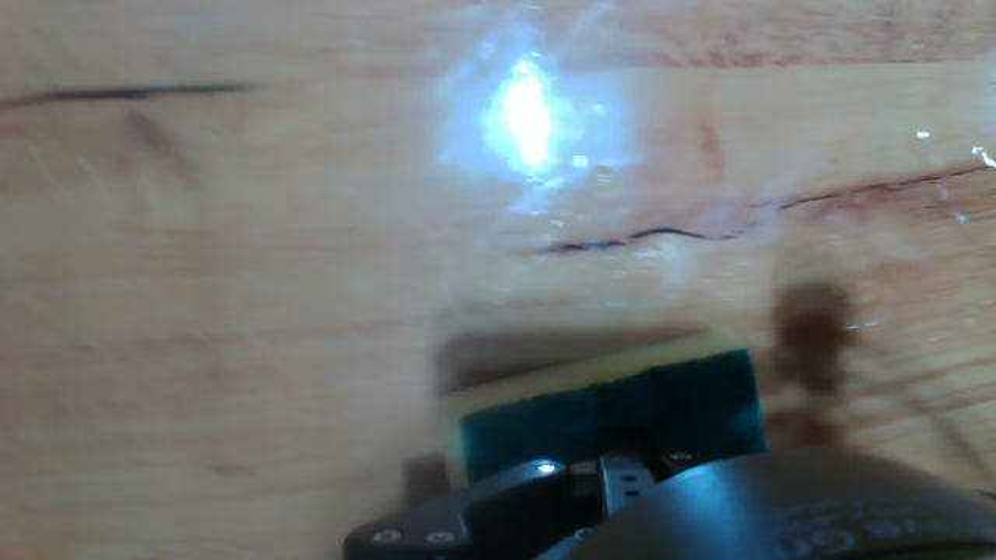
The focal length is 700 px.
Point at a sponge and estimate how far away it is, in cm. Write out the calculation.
Pixel: (669, 391)
Edges: (444, 438), (755, 388)
Span in pixels = √((755 − 444)² + (438 − 388)²) = 315 px
Actual span ≈ 9.0 cm
Depth = focal length × actual span / span in pixels = 700 × 9.0 / 315 = 20.0 cm
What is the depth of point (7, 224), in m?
0.231
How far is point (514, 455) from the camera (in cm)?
19.5
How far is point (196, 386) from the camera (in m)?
0.235
